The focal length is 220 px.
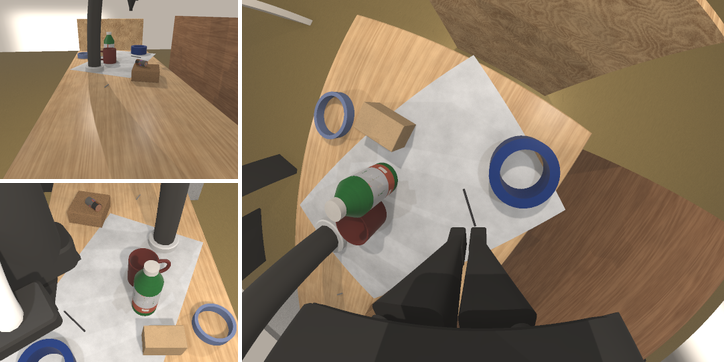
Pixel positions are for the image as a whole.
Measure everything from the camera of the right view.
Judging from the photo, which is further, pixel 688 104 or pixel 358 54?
pixel 688 104

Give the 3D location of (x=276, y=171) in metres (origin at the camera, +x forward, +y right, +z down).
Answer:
(1.085, -1.467, -0.069)

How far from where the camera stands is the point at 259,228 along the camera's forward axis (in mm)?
1453

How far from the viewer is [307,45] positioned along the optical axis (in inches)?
39.27

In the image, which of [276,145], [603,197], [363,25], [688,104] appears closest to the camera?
[363,25]

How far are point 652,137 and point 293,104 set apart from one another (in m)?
2.448

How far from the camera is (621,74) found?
0.990 meters

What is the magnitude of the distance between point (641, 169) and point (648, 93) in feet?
1.558

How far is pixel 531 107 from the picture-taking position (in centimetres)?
34.1

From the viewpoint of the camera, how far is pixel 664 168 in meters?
1.125

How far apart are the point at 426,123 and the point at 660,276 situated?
1.572ft

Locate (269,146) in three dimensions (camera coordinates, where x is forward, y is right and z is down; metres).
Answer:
(1.226, -1.790, -0.289)

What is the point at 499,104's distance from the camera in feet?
1.124

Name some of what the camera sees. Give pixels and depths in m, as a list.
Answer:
- bottle [362, 191]: 0.277 m
- mug [357, 227]: 0.390 m
- box [384, 125]: 0.307 m

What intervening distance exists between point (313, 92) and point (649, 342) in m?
1.864

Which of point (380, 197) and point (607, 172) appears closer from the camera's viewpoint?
point (380, 197)

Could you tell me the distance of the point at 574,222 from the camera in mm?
624

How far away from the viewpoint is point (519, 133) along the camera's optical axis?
354mm
